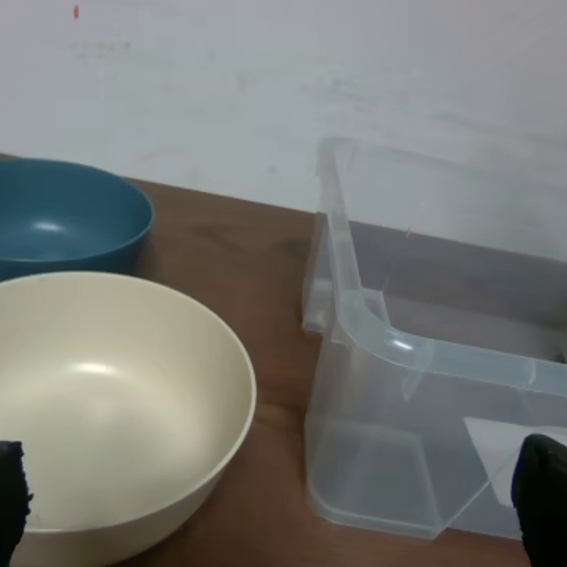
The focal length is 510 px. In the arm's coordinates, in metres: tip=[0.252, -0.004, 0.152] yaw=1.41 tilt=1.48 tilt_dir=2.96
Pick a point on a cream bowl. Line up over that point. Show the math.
Cream bowl: at (68, 392)
Where the gripper would land: below the image
Offset right in the image: about -0.080 m
Offset up in the image: about 0.163 m
Image right, in the arm's axes = (cos(yaw), sin(yaw)) = (cos(1.41), sin(1.41)) = (0.160, 0.987)
Image up, in the arm's axes = (-sin(yaw), cos(yaw)) = (-0.987, 0.160)
Move = offset right * image right + offset up * image up = -0.080 * (0.160, 0.987) + 0.163 * (-0.987, 0.160) = (-0.174, -0.053) m
Target = tip + move = (0.252, -0.004) + (-0.174, -0.053) = (0.078, -0.057) m
Length of the move = sqrt((-0.174)^2 + (-0.053)^2) = 0.182 m
Lined up to begin with (within 0.02 m)? 0.182 >= 0.02, so no
